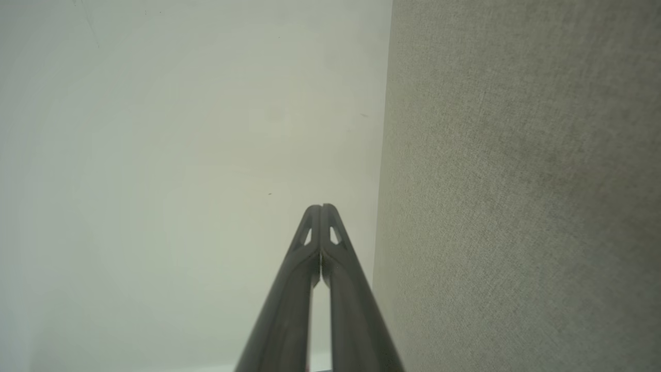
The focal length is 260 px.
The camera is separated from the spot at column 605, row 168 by 10 centimetres.
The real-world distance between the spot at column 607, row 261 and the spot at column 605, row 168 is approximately 4 centimetres.
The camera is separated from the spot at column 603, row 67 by 10 centimetres.
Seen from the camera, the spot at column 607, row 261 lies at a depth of 11 centimetres.
